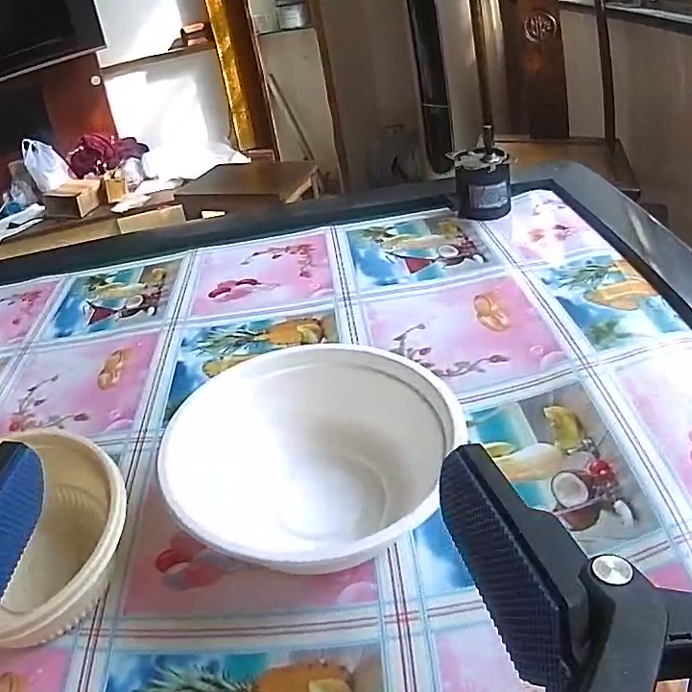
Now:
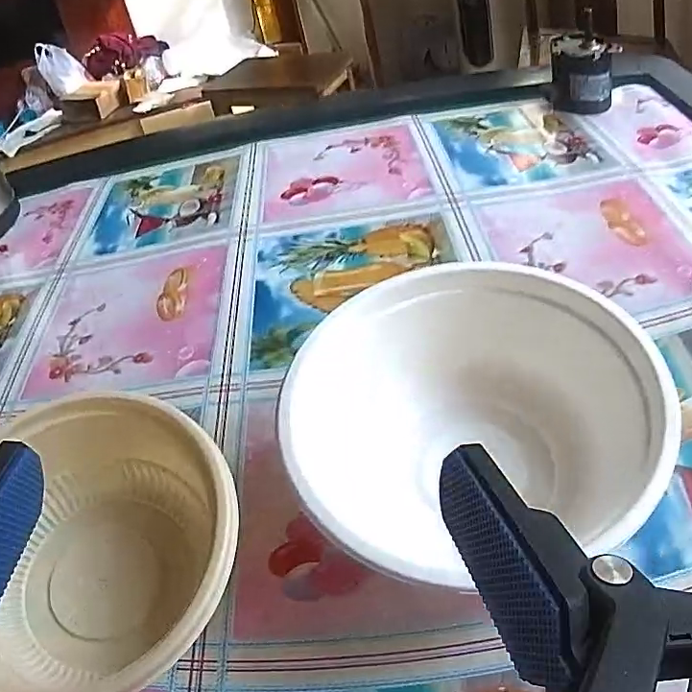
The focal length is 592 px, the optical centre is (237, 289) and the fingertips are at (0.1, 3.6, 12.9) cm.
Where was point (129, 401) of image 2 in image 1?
[61, 438]
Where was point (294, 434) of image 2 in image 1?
[170, 469]
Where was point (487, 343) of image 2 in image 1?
[337, 406]
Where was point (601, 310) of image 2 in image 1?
[424, 381]
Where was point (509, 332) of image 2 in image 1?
[355, 398]
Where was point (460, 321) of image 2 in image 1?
[316, 389]
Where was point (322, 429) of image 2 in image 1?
[193, 461]
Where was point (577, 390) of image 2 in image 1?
[405, 443]
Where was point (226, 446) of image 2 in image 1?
[133, 480]
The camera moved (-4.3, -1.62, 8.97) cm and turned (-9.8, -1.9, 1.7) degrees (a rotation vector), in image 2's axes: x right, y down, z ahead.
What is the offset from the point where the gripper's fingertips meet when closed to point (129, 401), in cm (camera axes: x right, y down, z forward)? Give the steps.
Same point in image 1: (61, 438)
Lens distortion: too large to triangulate
Depth ~ 24.9 cm
Right of the camera ~ -4.7 cm
Down from the camera ~ 4.8 cm
From the fingertips = (right, down, depth) - fingertips = (-4.7, 4.8, 24.9) - (0.1, 3.6, 12.9) = (-4.8, 1.2, 12.0) cm
If I closed now, would that point be between the fingertips? no
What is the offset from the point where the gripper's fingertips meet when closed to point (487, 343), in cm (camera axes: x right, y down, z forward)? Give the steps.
Same point in image 1: (337, 406)
Lens distortion: too large to triangulate
Depth ~ 24.8 cm
Right of the camera ~ 11.2 cm
Down from the camera ~ 2.4 cm
From the fingertips = (right, down, depth) - fingertips = (11.2, 2.4, 24.8) - (0.1, 3.6, 12.9) = (11.1, -1.2, 11.9) cm
If I closed now, would that point be between the fingertips? no
